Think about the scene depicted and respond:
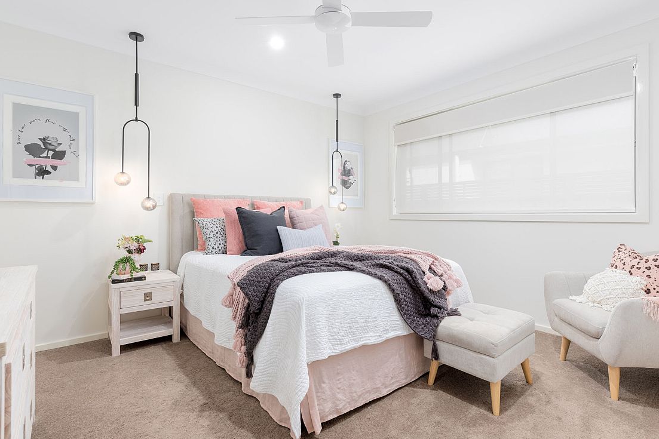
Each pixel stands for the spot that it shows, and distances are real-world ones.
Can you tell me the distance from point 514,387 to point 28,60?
4123 millimetres

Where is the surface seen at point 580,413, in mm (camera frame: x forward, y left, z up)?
(1814, -1328, -1025)

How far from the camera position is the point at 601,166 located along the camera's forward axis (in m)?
2.85

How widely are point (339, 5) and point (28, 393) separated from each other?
8.26 ft

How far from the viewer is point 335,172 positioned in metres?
4.60

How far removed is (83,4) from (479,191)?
3760 millimetres

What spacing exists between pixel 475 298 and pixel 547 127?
1792 mm

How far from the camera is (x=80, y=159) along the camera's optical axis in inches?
111

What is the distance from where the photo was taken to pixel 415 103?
4.26 meters

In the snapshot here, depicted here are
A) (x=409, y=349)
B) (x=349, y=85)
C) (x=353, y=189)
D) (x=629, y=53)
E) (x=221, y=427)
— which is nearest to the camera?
(x=221, y=427)

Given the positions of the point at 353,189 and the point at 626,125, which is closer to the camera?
the point at 626,125

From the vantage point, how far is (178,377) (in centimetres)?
224

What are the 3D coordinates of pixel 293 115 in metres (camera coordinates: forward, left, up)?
(4.21, 0.44, 1.26)

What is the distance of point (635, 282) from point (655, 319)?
450 millimetres

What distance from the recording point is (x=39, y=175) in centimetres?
267

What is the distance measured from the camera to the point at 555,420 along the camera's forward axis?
1.75 metres

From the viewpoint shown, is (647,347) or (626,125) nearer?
(647,347)

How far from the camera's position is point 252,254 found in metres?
2.86

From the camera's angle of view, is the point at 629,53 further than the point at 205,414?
Yes

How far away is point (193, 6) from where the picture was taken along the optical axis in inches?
99.4

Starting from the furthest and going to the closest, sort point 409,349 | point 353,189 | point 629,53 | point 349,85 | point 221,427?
point 353,189 → point 349,85 → point 629,53 → point 409,349 → point 221,427

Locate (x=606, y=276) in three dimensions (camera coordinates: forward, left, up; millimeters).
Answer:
(2268, -1823, -378)

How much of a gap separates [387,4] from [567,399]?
2788mm
